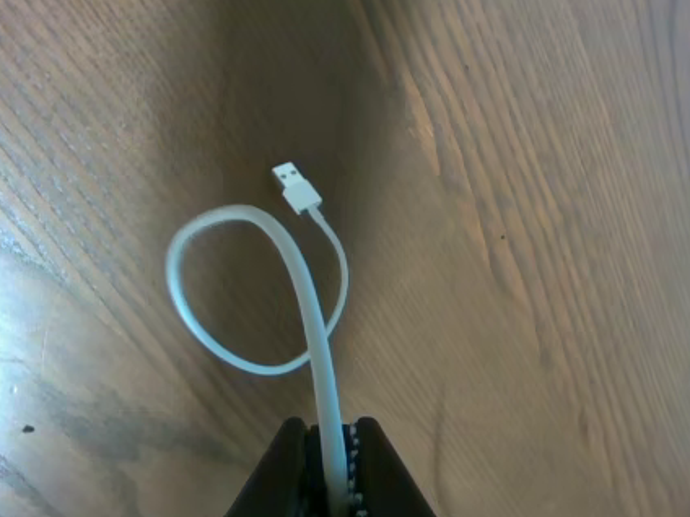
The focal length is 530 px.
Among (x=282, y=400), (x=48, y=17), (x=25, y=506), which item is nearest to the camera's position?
(x=48, y=17)

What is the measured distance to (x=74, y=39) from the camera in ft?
0.671

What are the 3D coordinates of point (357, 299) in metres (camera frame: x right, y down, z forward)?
(0.006, 0.023, 0.293)

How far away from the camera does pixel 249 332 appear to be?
265 mm

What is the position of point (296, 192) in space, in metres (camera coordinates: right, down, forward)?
(-0.024, -0.033, 0.263)

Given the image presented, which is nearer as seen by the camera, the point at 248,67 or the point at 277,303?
the point at 248,67

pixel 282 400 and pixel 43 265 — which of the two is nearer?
pixel 43 265

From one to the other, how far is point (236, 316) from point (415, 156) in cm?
13.0

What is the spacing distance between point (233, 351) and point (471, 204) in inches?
6.47

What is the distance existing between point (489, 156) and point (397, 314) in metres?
0.110

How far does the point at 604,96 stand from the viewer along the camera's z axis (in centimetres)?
36.1

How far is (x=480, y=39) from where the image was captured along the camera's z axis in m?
0.302

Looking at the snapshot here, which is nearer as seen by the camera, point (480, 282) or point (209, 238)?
point (209, 238)

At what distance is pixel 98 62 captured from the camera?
210mm

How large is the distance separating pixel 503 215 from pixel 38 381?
0.885 ft

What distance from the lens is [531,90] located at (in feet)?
1.073

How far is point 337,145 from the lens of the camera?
0.270m

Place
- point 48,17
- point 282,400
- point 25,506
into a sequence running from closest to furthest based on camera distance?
point 48,17 → point 25,506 → point 282,400

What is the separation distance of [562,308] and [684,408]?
22.2 cm

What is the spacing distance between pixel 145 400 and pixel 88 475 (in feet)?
0.138

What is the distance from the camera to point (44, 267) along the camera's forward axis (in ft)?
0.704

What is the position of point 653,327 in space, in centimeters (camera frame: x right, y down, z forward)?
(25.6, 5.7, 44.2)

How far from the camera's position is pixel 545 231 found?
0.357m
